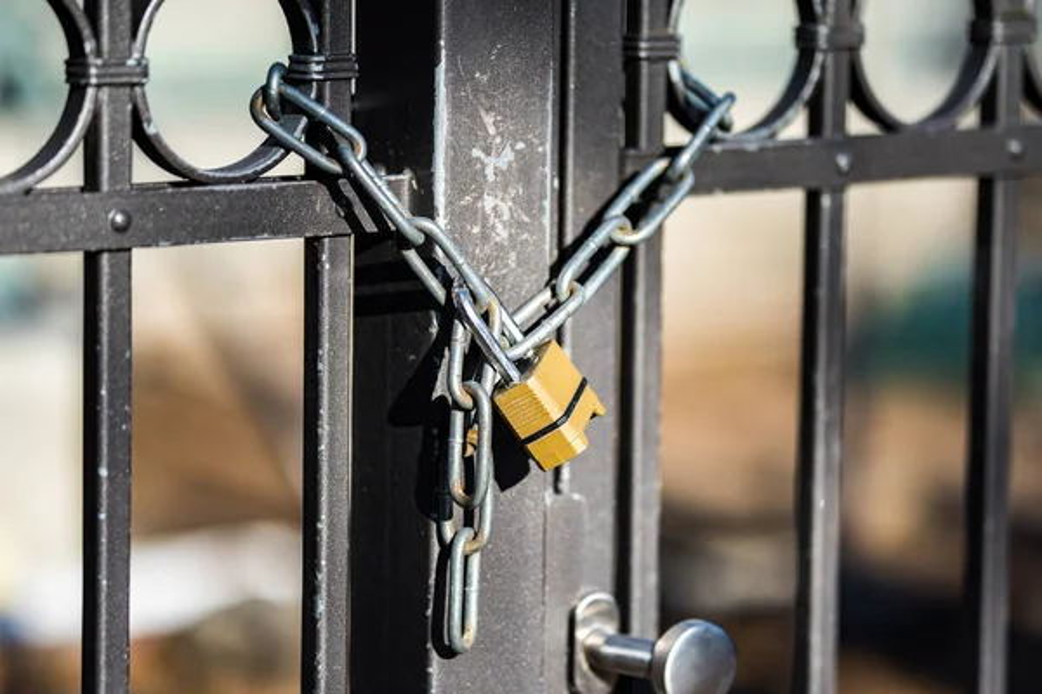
depth of the yellow padlock near [537, 392]
Measure in cm.
84.2
